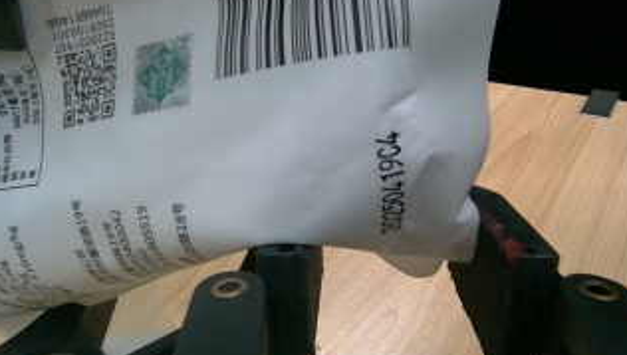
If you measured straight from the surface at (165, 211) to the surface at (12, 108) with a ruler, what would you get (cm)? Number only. 3.4
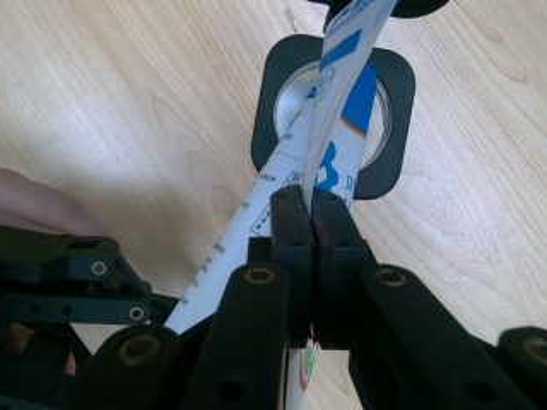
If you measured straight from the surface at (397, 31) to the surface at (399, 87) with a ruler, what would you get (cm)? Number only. 10.7
